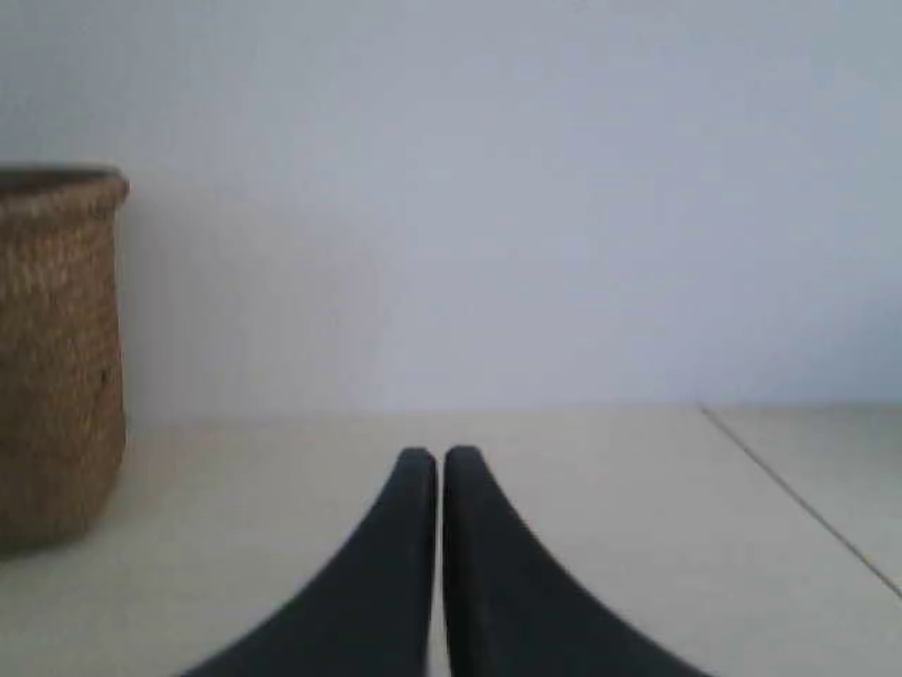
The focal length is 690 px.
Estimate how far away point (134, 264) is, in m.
0.630
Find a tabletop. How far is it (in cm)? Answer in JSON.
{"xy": [804, 494], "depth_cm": 57.4}
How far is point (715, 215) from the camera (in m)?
0.662
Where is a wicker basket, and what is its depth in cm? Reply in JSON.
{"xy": [57, 354], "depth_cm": 47.3}
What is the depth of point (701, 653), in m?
0.408
